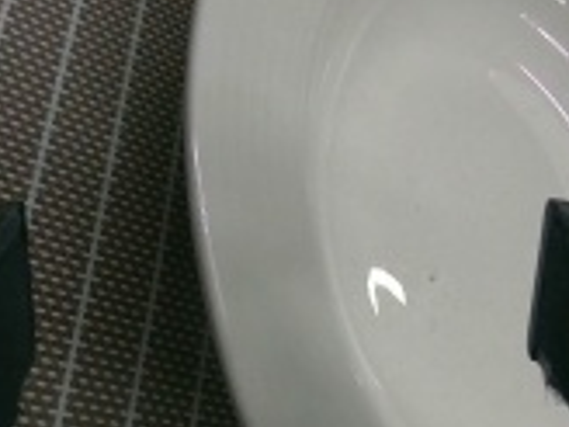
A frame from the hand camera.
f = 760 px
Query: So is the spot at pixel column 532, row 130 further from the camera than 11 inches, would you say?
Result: No.
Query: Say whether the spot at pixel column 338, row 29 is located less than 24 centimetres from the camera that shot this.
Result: Yes.
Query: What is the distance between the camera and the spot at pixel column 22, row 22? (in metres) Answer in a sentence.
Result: The spot at pixel column 22, row 22 has a depth from the camera of 0.135 metres.
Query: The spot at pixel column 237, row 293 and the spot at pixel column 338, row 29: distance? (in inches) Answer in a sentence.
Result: A straight line from the spot at pixel column 237, row 293 to the spot at pixel column 338, row 29 would be 2.8 inches long.
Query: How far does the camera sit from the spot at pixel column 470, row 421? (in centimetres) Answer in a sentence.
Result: The distance from the camera to the spot at pixel column 470, row 421 is 17.4 centimetres.
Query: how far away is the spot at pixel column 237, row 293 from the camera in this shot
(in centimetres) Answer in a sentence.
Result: The camera sees the spot at pixel column 237, row 293 at a depth of 10.6 centimetres.
